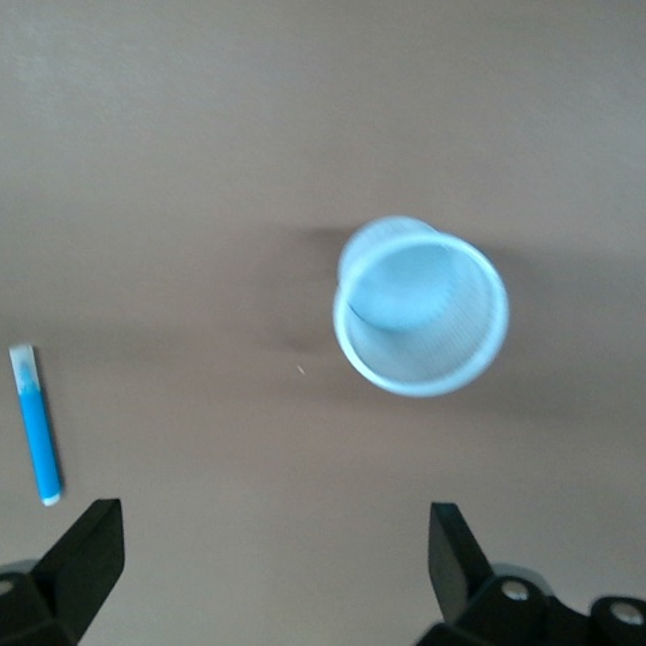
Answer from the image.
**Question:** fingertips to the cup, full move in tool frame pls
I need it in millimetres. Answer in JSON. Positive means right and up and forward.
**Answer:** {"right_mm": 86, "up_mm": 42, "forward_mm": 213}

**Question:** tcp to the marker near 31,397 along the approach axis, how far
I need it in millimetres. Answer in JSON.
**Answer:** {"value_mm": 229}

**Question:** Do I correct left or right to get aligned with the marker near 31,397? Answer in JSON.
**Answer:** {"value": "left"}

